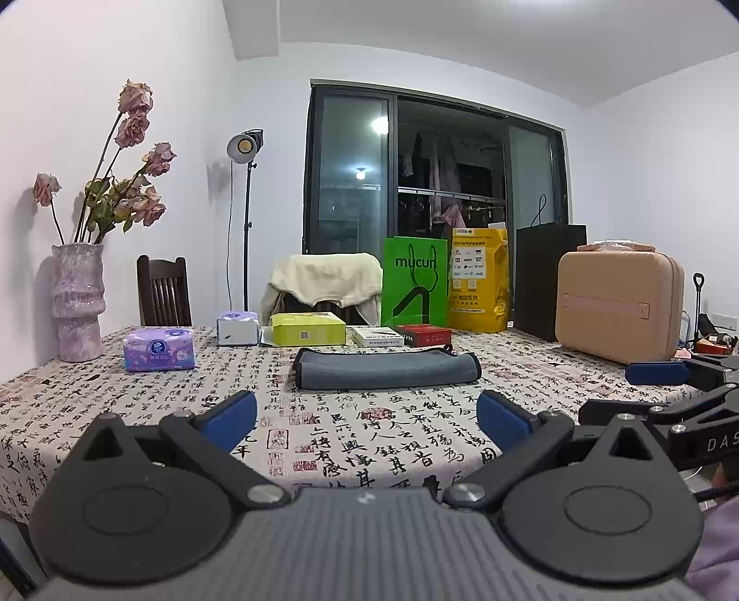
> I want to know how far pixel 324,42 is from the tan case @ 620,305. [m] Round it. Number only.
2.76
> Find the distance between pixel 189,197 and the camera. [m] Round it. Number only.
1.52
